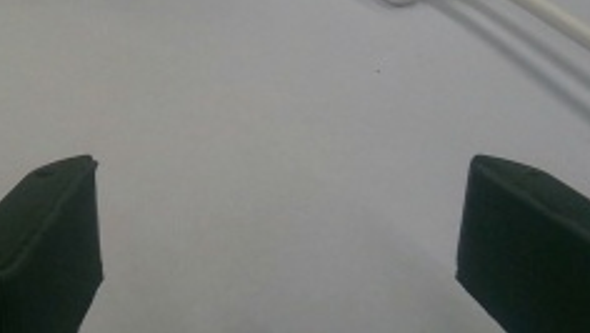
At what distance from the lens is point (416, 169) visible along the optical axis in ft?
0.605

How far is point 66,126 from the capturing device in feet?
0.577

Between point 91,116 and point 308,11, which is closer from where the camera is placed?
point 91,116

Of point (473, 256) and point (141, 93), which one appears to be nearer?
point (473, 256)

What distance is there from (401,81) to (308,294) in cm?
10.1

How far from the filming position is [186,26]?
0.729 feet

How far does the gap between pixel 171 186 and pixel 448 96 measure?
0.361 feet

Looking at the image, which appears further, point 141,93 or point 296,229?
point 141,93

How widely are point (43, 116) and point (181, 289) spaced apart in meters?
0.083

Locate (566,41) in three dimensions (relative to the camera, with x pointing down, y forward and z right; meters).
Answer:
(-0.053, 0.244, 0.112)

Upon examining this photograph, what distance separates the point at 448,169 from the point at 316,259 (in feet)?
0.194

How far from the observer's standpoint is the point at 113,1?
22.8 cm

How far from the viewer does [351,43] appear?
0.745 feet

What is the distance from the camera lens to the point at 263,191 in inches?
6.67

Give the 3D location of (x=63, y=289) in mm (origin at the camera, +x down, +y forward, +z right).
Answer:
(17, 74, -33)

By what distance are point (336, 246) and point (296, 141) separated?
0.042 m

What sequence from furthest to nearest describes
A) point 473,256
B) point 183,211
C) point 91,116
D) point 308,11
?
1. point 308,11
2. point 91,116
3. point 183,211
4. point 473,256

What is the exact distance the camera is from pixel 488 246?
96mm

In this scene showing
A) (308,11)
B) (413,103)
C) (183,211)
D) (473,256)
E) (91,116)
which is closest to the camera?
(473,256)

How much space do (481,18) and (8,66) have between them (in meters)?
0.199

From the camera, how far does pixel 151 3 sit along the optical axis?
0.756ft

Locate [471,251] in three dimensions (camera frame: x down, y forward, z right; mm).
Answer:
(15, 101, 31)

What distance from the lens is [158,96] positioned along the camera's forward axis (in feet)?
0.629
